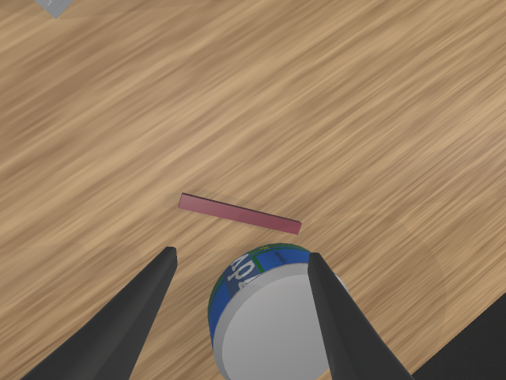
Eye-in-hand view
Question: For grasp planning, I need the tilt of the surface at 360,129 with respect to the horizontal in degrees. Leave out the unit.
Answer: 0

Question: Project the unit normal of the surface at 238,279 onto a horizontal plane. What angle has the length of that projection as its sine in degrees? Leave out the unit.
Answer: 90

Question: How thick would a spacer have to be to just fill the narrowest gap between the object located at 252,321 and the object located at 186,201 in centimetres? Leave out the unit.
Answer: 0.7

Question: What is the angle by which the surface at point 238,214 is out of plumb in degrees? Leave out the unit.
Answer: 90

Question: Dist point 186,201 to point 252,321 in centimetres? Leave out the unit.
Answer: 7.2

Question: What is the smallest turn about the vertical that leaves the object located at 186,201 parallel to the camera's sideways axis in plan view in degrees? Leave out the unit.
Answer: 19

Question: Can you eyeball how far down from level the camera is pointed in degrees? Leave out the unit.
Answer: 69

